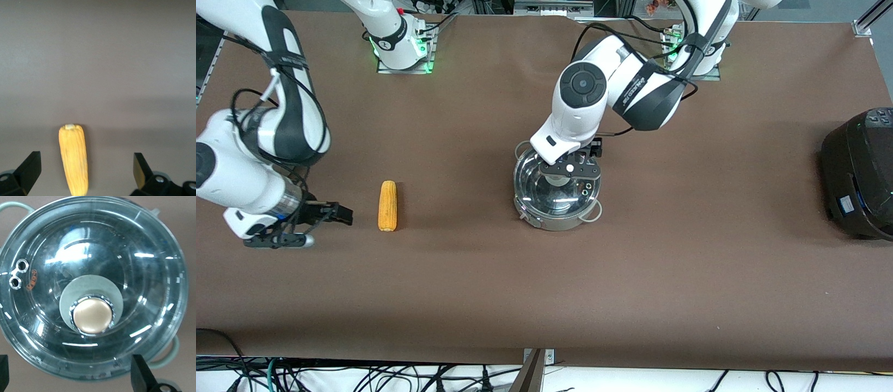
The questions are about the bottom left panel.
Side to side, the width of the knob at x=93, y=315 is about 0.040m.
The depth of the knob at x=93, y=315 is 0.199m.
